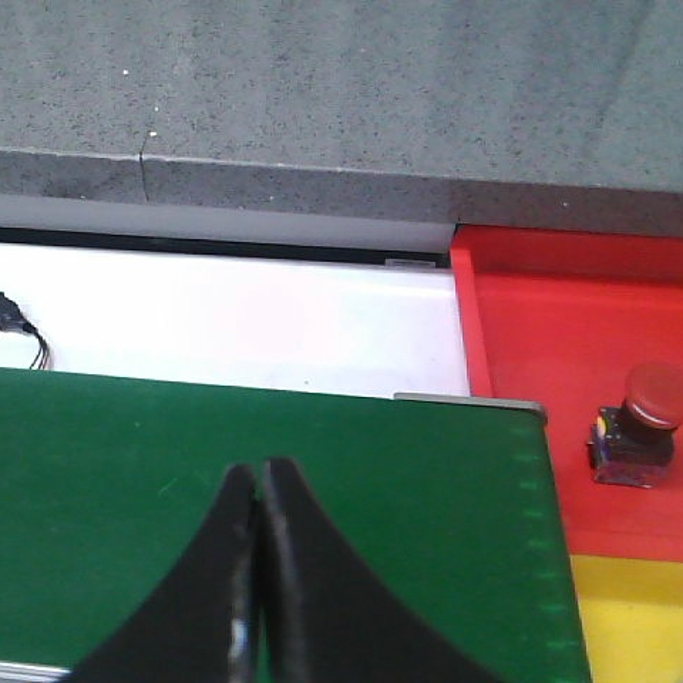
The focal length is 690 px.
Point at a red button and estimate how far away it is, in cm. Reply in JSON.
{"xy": [665, 397], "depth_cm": 35.8}
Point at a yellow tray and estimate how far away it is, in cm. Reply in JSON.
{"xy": [646, 611], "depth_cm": 35.8}
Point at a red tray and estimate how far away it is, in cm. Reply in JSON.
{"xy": [564, 309], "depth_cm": 49.5}
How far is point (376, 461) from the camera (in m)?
0.345
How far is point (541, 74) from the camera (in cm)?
53.2
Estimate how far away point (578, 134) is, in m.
0.479
